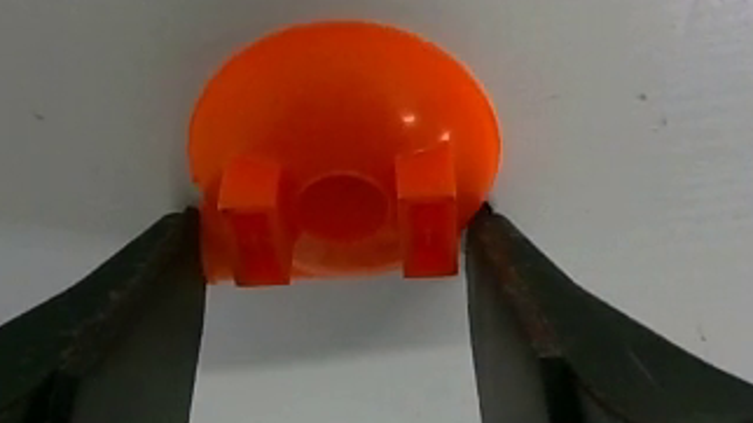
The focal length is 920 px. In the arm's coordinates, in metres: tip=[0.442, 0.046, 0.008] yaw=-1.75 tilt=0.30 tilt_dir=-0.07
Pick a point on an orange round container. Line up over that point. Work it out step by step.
Orange round container: at (344, 139)
Spot straight below the gripper: (334, 231)
Error right in the image ≈ 0.004 m
Error up in the image ≈ 0.025 m
Image right, in the arm's axes = (cos(yaw), sin(yaw)) = (cos(-1.75), sin(-1.75)) = (-0.178, -0.984)
Image up, in the arm's axes = (-sin(yaw), cos(yaw)) = (0.984, -0.178)
Move = error right × image right + error up × image up = 0.004 × (-0.178, -0.984) + 0.025 × (0.984, -0.178) = (0.024, -0.008) m
Target = tip + move = (0.442, 0.046) + (0.024, -0.008) = (0.466, 0.038) m
Distance to move = √(0.024² + (-0.008)²) = 0.025 m
Lined up to begin with (within 0.02 m)? 0.025 ≥ 0.02, so no
